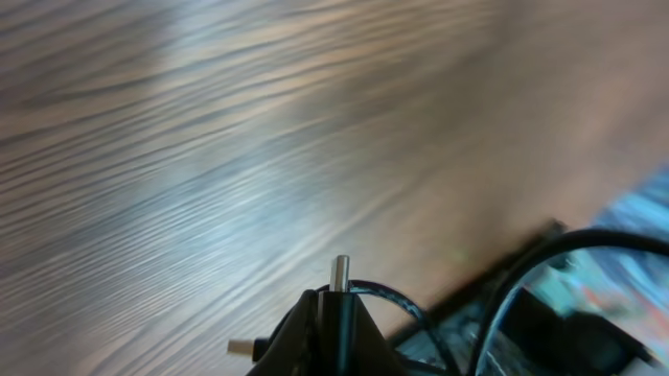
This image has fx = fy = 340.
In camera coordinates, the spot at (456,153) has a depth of 331 millimeters.
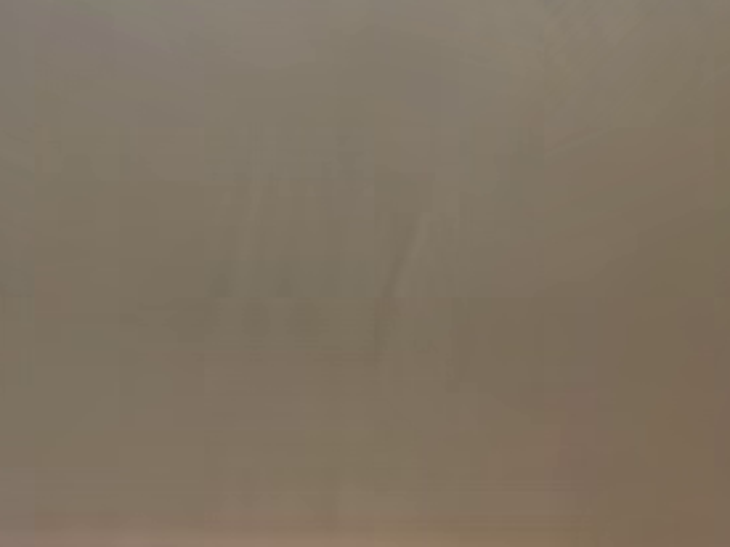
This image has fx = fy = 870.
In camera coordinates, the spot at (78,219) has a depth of 642 millimeters.
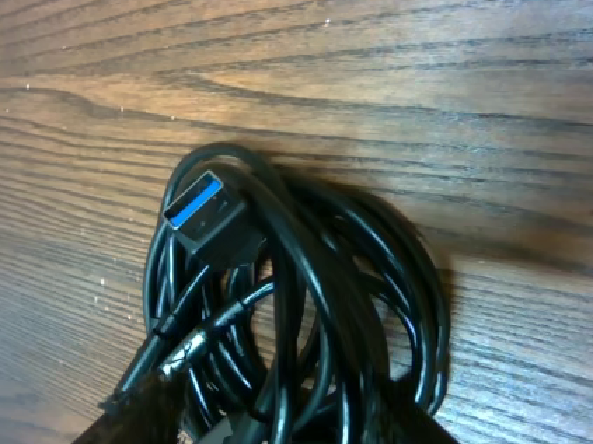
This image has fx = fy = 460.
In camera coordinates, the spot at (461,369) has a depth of 129 millimeters.
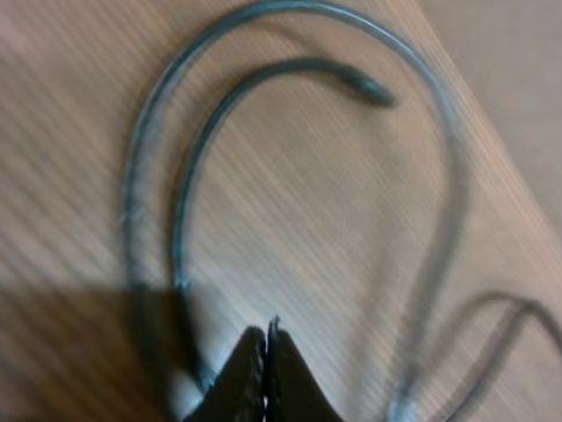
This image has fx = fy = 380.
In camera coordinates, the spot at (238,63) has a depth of 143 millimeters.
